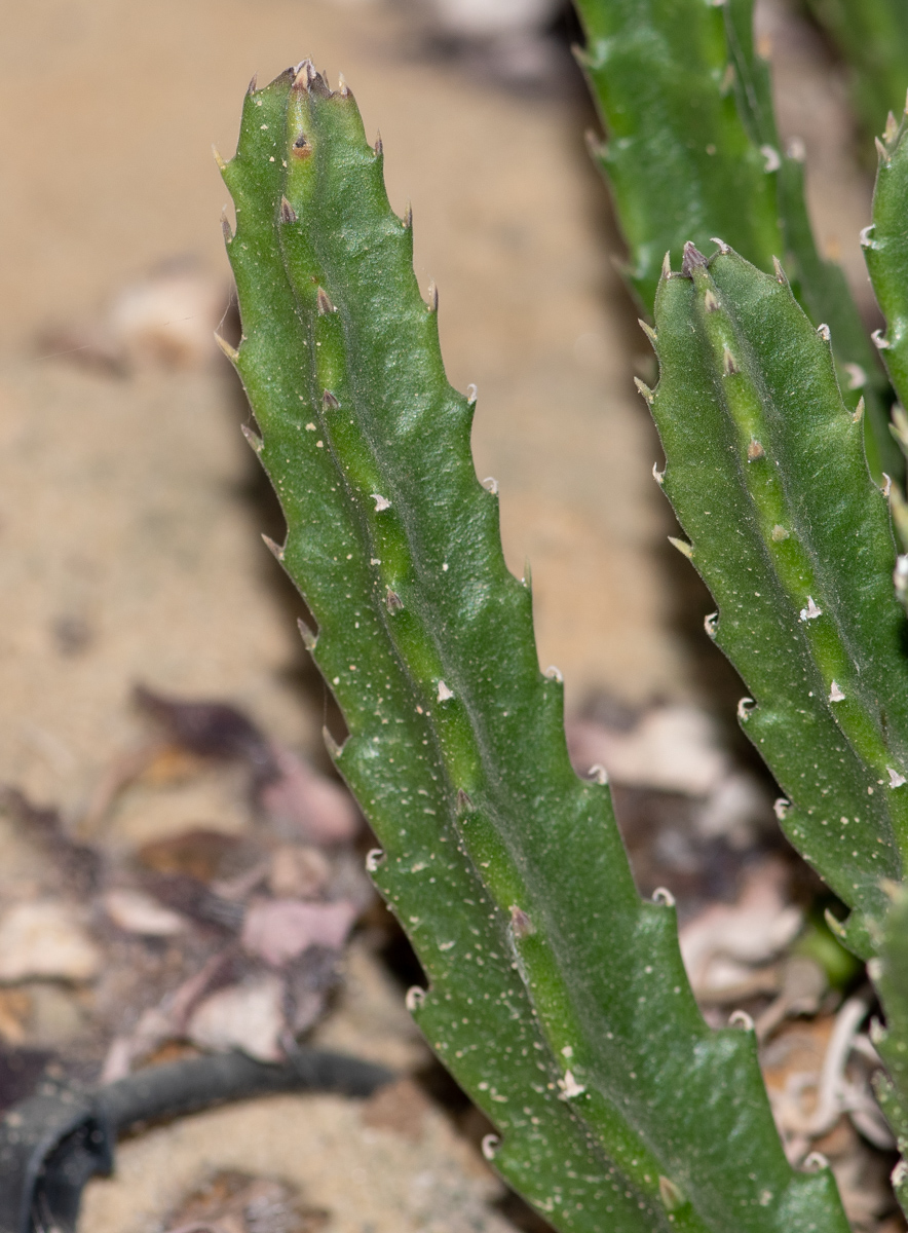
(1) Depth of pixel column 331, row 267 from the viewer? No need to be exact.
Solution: 235 millimetres.
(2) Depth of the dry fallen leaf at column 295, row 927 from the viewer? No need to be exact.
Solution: 284 millimetres.
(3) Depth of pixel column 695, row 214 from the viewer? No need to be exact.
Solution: 292 millimetres.
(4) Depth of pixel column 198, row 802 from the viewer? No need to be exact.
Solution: 312 millimetres.
